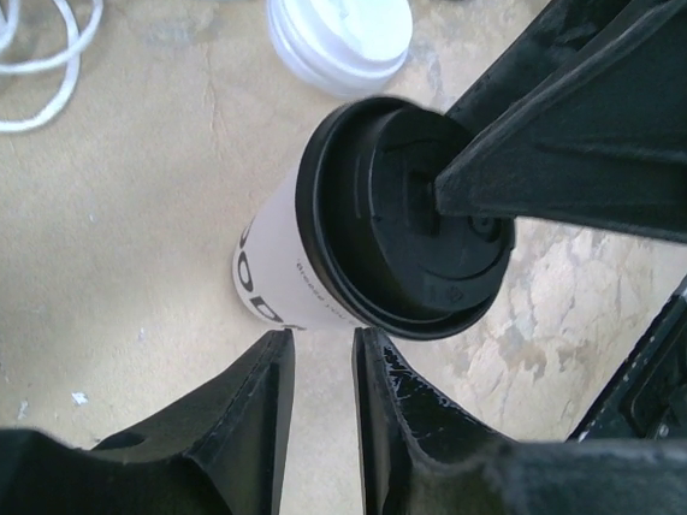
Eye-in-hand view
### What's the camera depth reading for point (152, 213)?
254 millimeters.

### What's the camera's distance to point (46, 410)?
226 millimeters.

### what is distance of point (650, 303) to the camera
429 millimeters.

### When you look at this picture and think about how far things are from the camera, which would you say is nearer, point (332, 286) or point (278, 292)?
Point (332, 286).

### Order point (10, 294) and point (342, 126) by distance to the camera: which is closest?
Point (342, 126).

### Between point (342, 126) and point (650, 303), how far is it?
378 millimeters.

